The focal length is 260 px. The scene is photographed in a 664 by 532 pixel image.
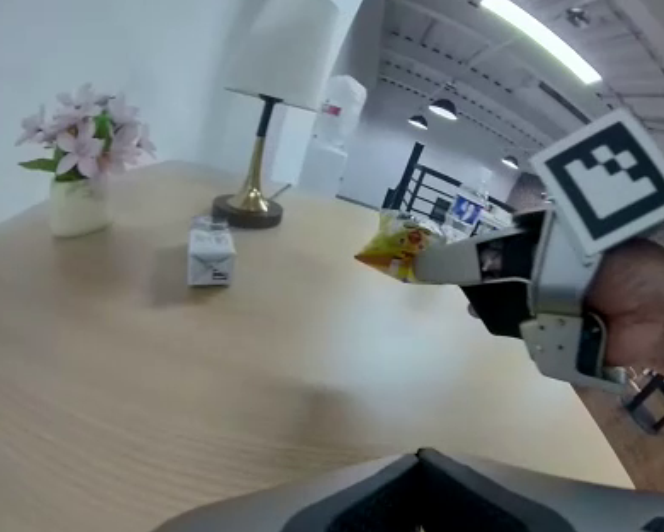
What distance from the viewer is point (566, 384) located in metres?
0.248

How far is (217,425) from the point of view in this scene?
158 millimetres

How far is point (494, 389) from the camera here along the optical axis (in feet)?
0.742

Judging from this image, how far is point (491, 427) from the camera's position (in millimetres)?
180

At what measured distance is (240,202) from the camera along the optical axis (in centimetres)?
47.3

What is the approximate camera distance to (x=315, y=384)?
0.205 metres

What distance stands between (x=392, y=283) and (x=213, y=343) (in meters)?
0.273

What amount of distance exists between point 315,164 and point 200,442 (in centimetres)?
173.6

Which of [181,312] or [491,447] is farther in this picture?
[181,312]

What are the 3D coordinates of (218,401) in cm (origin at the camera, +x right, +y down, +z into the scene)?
(-8.8, 9.3, 17.5)

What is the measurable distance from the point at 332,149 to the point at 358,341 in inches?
65.05

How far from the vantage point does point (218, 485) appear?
12.3 cm

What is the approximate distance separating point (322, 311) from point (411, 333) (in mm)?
110

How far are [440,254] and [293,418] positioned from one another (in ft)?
0.509

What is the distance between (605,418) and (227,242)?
2.437 metres

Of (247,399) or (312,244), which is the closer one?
(247,399)

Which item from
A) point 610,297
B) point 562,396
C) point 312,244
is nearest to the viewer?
point 610,297

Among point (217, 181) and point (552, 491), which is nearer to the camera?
point (552, 491)

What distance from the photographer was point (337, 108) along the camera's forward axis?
1.602 meters

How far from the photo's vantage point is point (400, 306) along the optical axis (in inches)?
13.73

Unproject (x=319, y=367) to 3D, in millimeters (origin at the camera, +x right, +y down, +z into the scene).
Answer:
(-14, 89, 222)

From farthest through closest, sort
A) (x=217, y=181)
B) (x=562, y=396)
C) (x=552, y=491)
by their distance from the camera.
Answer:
(x=217, y=181) → (x=562, y=396) → (x=552, y=491)

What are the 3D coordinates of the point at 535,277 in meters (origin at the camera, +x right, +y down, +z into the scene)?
(0.101, 0.002, 0.103)
